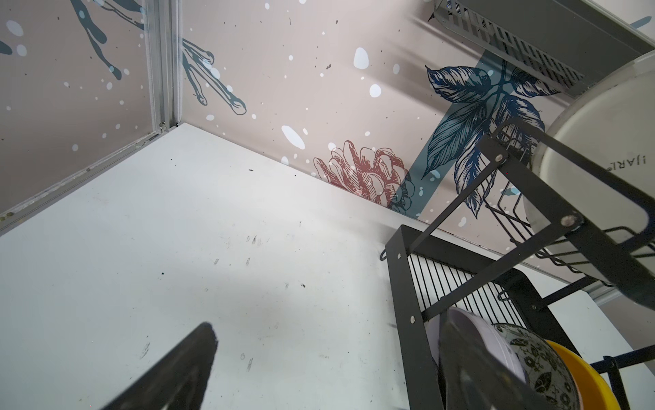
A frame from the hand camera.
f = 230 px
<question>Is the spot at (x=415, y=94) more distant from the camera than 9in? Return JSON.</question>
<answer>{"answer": true}</answer>
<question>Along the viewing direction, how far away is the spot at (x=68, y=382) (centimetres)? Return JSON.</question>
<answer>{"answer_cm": 18.8}</answer>
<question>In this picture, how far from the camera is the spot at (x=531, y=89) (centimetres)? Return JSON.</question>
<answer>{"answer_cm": 43.7}</answer>
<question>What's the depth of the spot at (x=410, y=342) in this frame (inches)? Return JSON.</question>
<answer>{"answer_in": 10.9}</answer>
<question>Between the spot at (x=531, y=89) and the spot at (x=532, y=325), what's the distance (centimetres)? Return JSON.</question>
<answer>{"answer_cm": 40.6}</answer>
